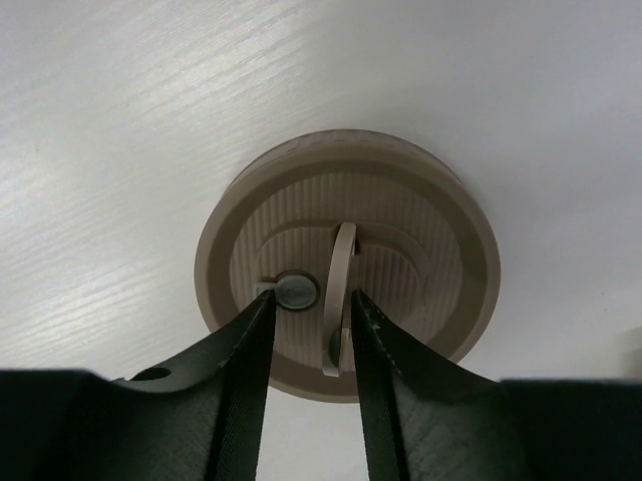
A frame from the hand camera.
**Can you see if the beige lid is left of the fingertips? Yes or no?**
No

**what's the forward distance to the beige lid from the fingertips along the gripper's axis**
Around 0.4 inches

